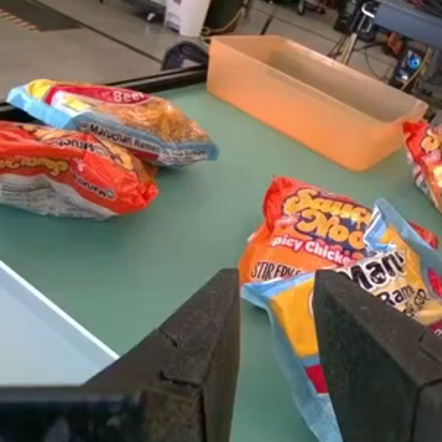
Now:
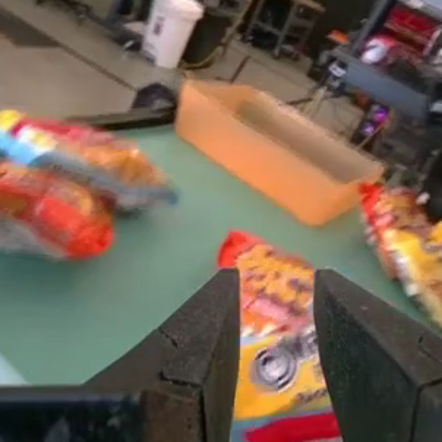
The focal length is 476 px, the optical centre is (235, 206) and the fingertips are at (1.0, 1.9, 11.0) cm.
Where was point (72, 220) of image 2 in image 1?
[114, 177]
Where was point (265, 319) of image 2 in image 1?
[319, 259]
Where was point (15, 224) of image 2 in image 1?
[58, 186]
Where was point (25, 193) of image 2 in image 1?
[66, 154]
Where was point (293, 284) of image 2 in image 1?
[345, 223]
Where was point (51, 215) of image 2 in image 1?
[93, 174]
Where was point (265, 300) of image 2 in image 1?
[317, 240]
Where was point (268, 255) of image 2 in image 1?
[315, 197]
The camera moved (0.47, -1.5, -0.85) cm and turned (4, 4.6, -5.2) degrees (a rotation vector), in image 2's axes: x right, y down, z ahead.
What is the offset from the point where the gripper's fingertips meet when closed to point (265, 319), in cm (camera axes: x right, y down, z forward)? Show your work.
Match in image 1: (319, 259)
Lens distortion: small
With the camera's turn undone = (319, 259) rotated by (-4, -4.6, 5.2) degrees = (274, 298)
Parallax in y = 298 - 319 = -21 px
Pixels from centre = 298 - 206 = 92 px
Depth = (focal length × move down - pixels from centre × move ahead) / parallax = (476 × (-1.5) - 92 × (-0.85)) / (-21) = (-714 - (-78.2)) / (-21) = -635.8 / (-21) = 30.3 cm
Right of the camera = (x - centre x) × depth / focal length = (265 - 235) × 30.3 / 476 = 1.9 cm
Down from the camera = (y - centre y) × depth / focal length = (319 - 206) × 30.3 / 476 = 7.2 cm
From the fingertips = (right, down, depth) - fingertips = (1.9, 7.2, 30.3) - (1.0, 1.9, 11.0) = (0.9, 5.3, 19.3) cm
Between the fingers? no
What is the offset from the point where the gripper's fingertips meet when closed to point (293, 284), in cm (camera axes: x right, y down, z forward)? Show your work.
Match in image 1: (345, 223)
Lens distortion: small
With the camera's turn undone = (345, 223) rotated by (-4, -4.6, 5.2) degrees = (302, 264)
Parallax in y = 264 - 284 = -20 px
Pixels from centre = 264 - 206 = 58 px
Depth = (focal length × move down - pixels from centre × move ahead) / parallax = (476 × (-1.5) - 58 × (-0.85)) / (-20) = (-714 - (-49.3)) / (-20) = -664.7 / (-20) = 33.2 cm
Right of the camera = (x - centre x) × depth / focal length = (293 - 235) × 33.2 / 476 = 4.0 cm
Down from the camera = (y - centre y) × depth / focal length = (284 - 206) × 33.2 / 476 = 5.4 cm
From the fingertips = (right, down, depth) - fingertips = (4.0, 5.4, 33.2) - (1.0, 1.9, 11.0) = (3.0, 3.5, 22.2) cm
Between the fingers? no
